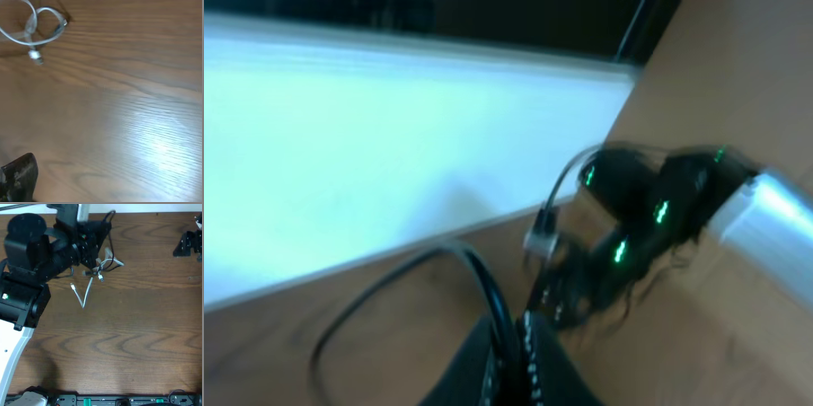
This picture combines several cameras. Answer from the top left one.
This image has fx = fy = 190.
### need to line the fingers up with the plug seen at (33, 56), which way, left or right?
Left.

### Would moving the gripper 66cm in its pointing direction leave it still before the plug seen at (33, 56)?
Nope.

